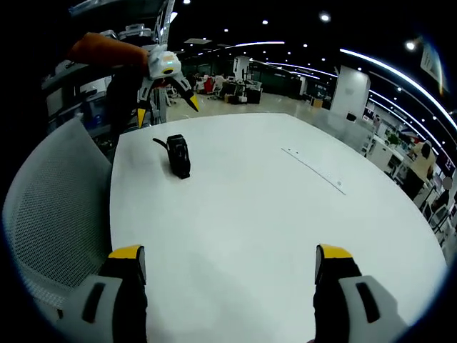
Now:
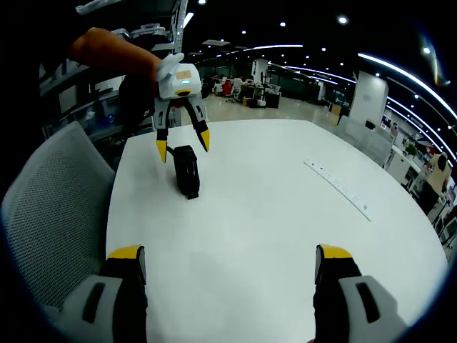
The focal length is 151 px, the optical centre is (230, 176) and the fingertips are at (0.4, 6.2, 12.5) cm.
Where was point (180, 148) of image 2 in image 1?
[172, 137]
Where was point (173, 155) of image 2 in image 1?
[165, 145]
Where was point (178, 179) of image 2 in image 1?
[172, 163]
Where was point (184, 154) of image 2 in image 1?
[176, 142]
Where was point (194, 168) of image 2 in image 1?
[186, 152]
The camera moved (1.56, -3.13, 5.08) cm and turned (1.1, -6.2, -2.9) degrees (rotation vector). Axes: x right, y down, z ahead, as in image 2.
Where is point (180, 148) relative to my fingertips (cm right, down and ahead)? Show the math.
Same point in image 1: (172, 137)
Lens distortion: too large to triangulate
Estimated depth ≈ 30.4 cm
Right of the camera ≈ -10.6 cm
Down from the camera ≈ -5.9 cm
Offset = (right, down, depth) − fingertips = (-10.6, -5.9, 30.4) − (0.4, 6.2, 12.5) = (-11.0, -12.1, 17.9) cm
Would closing now pinch that exact spot? no
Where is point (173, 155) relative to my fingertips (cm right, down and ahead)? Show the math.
Same point in image 1: (165, 145)
Lens distortion: too large to triangulate
Estimated depth ≈ 30.4 cm
Right of the camera ≈ -12.0 cm
Down from the camera ≈ -4.5 cm
Offset = (right, down, depth) − fingertips = (-12.0, -4.5, 30.4) − (0.4, 6.2, 12.5) = (-12.4, -10.7, 17.9) cm
Would closing now pinch that exact spot? no
